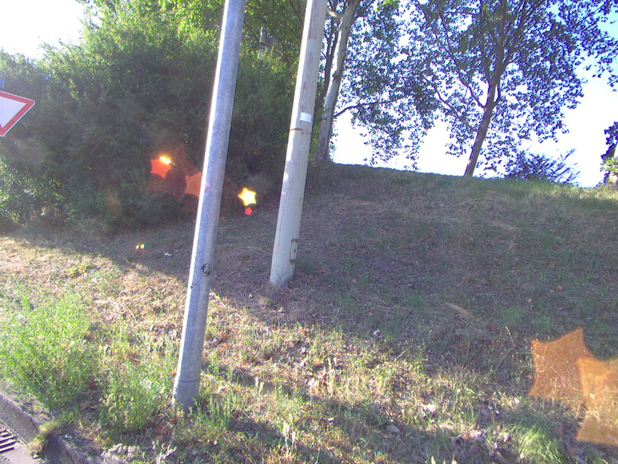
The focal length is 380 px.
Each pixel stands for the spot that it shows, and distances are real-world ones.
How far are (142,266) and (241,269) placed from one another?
2.03m

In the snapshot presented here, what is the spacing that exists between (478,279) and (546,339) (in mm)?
1816

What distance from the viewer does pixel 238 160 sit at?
9.85 m

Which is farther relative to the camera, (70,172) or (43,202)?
(43,202)

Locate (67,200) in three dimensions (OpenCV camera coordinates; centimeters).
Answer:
(-534, -65, 836)

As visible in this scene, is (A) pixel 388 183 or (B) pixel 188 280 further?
(A) pixel 388 183

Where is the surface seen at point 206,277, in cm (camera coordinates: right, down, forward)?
(-166, 71, 612)

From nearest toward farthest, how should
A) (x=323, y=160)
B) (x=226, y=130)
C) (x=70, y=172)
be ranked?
(x=226, y=130), (x=70, y=172), (x=323, y=160)

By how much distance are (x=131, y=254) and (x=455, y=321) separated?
590 cm

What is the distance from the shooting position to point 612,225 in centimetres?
791

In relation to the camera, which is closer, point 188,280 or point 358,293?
point 358,293

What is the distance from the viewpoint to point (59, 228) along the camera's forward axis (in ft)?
32.2

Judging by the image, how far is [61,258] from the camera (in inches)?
298

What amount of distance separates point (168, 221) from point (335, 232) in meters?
4.09

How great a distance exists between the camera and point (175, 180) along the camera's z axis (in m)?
9.24

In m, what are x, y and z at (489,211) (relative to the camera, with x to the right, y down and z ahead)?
(4.36, -0.47, 9.26)

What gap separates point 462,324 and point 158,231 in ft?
22.1

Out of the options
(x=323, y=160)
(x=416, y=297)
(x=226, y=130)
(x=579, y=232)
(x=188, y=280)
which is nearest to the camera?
(x=226, y=130)

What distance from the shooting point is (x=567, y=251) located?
22.3 feet

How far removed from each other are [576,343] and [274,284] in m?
3.72

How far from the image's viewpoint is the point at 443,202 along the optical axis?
9.83 meters

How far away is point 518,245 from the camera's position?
7180mm

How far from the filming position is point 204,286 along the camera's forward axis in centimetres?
588
